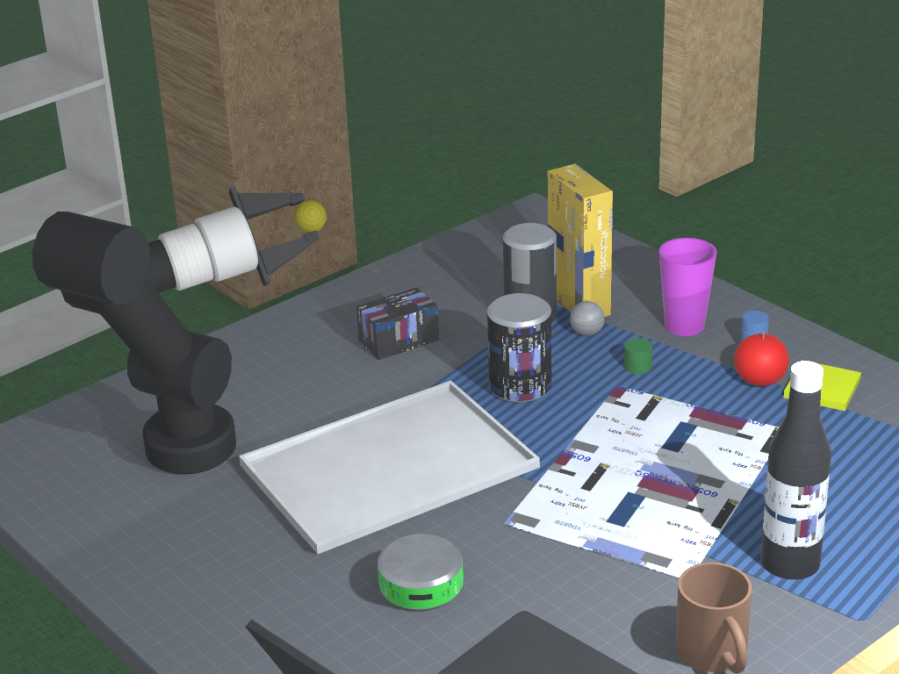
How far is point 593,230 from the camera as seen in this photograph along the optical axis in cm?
208.9

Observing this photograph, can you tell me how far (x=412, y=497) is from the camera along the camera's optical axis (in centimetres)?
185.0

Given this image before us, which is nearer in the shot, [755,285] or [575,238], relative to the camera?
[575,238]

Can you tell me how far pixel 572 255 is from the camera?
6.982 ft

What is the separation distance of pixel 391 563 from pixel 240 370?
18.45 inches

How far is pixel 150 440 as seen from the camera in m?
1.906

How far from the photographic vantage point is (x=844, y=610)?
1.673 meters

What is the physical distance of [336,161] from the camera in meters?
3.651

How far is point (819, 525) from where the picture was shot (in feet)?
5.543

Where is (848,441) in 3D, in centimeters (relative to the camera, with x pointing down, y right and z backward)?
(11.7, 44.7, -191.4)

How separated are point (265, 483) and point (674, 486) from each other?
0.445 m

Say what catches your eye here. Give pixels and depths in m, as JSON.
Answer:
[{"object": "ball", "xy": [309, 216], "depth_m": 2.051}, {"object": "box", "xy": [581, 236], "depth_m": 2.092}]

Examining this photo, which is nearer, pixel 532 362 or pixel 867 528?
pixel 867 528

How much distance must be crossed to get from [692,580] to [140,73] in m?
3.497

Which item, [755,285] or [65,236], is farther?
[755,285]

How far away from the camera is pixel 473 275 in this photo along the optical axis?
227.0 centimetres

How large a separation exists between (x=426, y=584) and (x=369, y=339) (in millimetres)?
493

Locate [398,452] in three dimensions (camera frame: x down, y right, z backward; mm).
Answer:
(130, -58, -1922)
